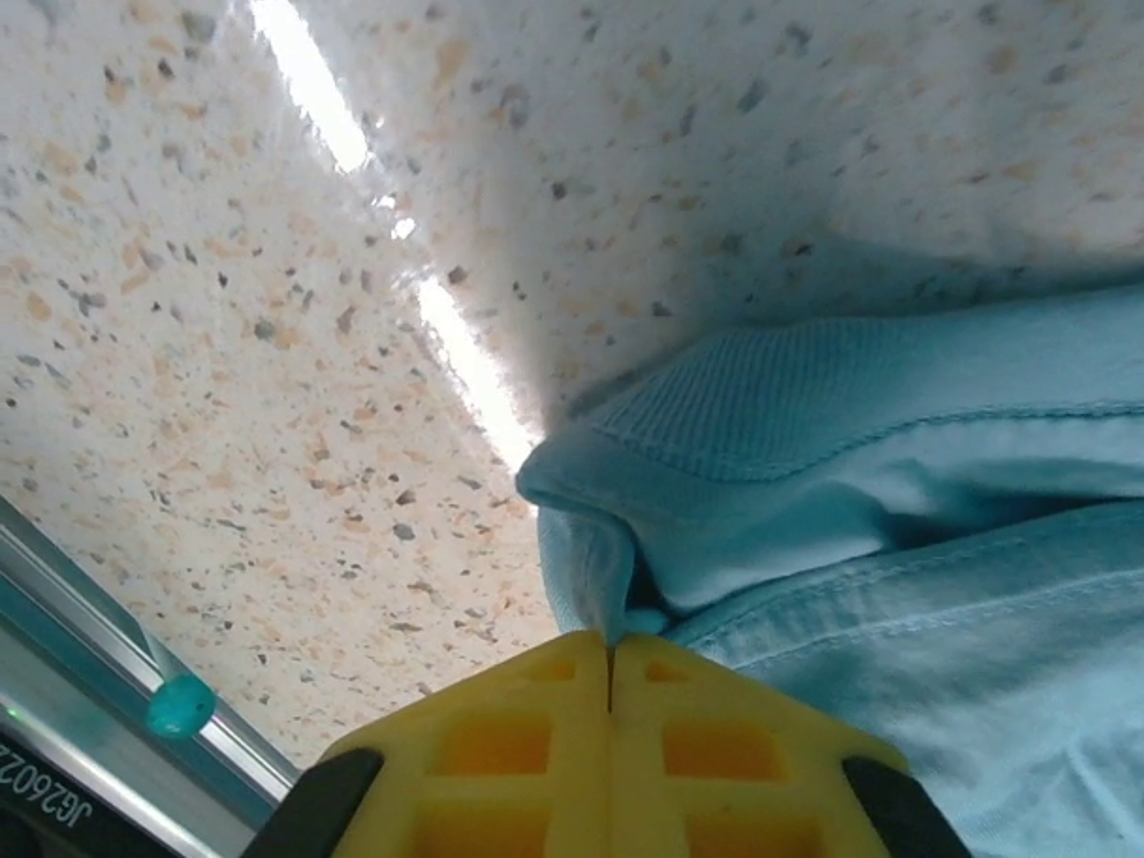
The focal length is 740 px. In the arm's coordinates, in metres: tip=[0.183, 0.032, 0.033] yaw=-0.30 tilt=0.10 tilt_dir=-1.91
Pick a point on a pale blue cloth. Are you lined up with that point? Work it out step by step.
Pale blue cloth: at (930, 524)
Going straight down, the gripper lands at: (613, 530)
Gap right in the image ≈ 0.044 m
Gap up in the image ≈ 0.009 m
Image right, in the arm's axes = (cos(yaw), sin(yaw)) = (cos(-0.30), sin(-0.30)) = (0.955, -0.296)
Image up, in the arm's axes = (-sin(yaw), cos(yaw)) = (0.296, 0.955)
Move = gap right × image right + gap up × image up = 0.044 × (0.955, -0.296) + 0.009 × (0.296, 0.955) = (0.045, -0.004) m
New position = tip + move = (0.183, 0.032) + (0.045, -0.004) = (0.228, 0.028) m
Distance to move = √(0.045² + (-0.004)²) = 0.045 m
Lined up (within 0.02 m)? 0.045 ≥ 0.02, so no
